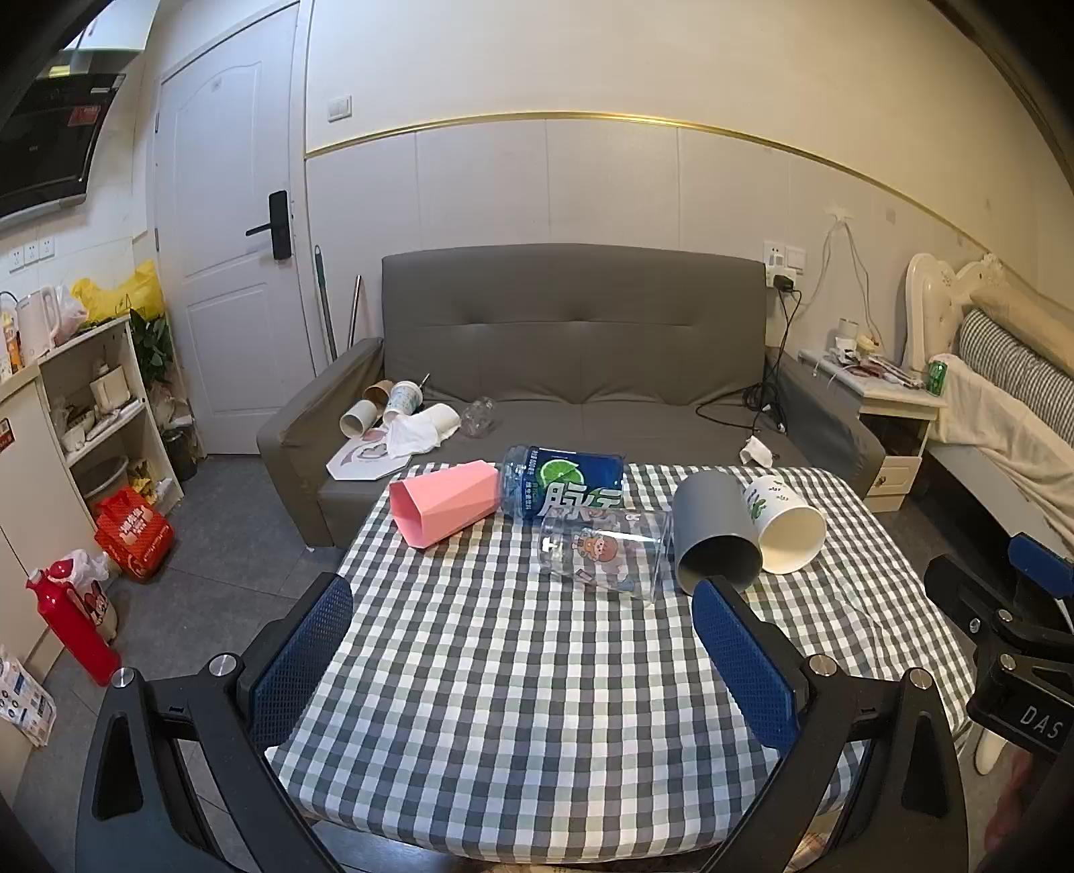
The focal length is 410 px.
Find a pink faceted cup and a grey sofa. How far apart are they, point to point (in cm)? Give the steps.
Pink faceted cup: pixel (447, 501), depth ~ 34.2 cm
Grey sofa: pixel (571, 349), depth ~ 109.7 cm
Offset in the image plane ~ 39.1 cm
Depth offset = 109.7 - 34.2 = 75.5 cm
Straight-line distance = sqrt(offset in the image plane**2 + depth offset**2) = sqrt(39.1**2 + 75.5**2) = 85.0 cm
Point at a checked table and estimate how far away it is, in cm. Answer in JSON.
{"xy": [511, 672], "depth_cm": 25.0}
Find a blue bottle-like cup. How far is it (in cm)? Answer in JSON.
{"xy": [564, 480], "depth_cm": 34.9}
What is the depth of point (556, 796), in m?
0.172
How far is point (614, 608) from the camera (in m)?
0.295
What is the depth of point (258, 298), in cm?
119.8
